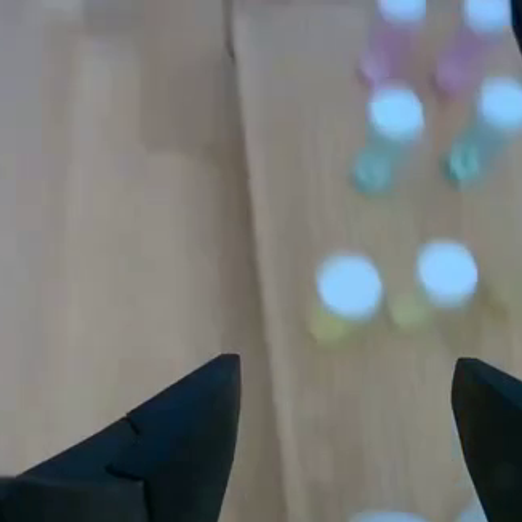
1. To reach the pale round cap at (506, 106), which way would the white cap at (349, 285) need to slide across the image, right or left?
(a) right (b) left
(a) right
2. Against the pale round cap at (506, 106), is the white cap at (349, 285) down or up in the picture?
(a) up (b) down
(b) down
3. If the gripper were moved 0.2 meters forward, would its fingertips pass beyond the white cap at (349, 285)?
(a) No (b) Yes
(b) Yes
